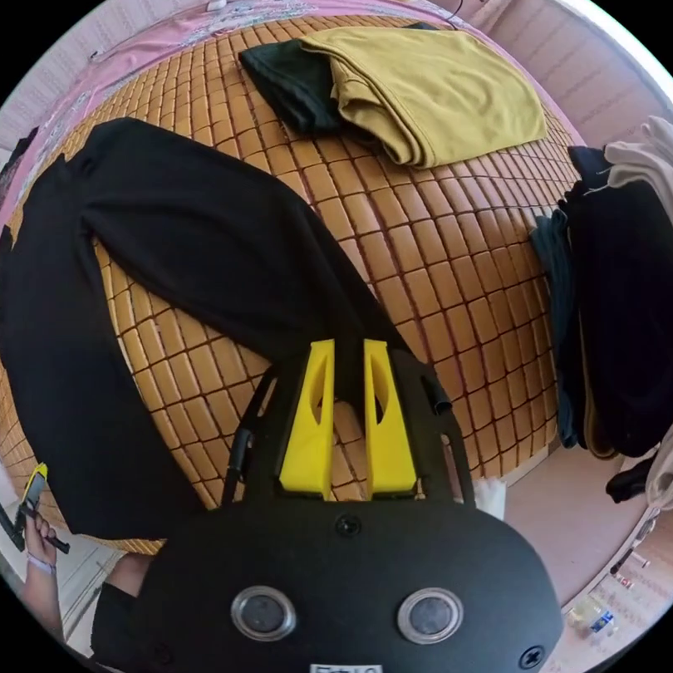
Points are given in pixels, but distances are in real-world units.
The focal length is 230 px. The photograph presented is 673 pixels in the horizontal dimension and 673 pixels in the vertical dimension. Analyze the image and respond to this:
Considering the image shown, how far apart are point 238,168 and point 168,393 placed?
244 mm

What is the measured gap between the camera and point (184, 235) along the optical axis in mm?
196

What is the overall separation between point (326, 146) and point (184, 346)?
25.3 centimetres

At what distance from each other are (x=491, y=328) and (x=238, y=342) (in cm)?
25.0

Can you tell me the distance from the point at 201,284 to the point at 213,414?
0.125 metres

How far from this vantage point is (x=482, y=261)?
20.8cm

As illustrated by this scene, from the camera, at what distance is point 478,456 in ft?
0.697

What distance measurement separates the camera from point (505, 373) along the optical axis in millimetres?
212

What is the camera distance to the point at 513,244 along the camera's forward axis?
21.1 cm

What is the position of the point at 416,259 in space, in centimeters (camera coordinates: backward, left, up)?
(-20.7, -7.6, 7.4)

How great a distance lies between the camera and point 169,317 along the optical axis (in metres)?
0.202

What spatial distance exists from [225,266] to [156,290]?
0.272 ft

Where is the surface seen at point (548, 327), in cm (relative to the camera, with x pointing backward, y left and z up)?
(-21.3, -26.1, 1.3)

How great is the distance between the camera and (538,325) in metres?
0.212

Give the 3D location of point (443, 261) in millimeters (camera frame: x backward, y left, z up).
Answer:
(-209, -105, 75)

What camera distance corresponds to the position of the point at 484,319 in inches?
8.22

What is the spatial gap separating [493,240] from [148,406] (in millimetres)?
423

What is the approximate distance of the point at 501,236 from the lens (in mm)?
209
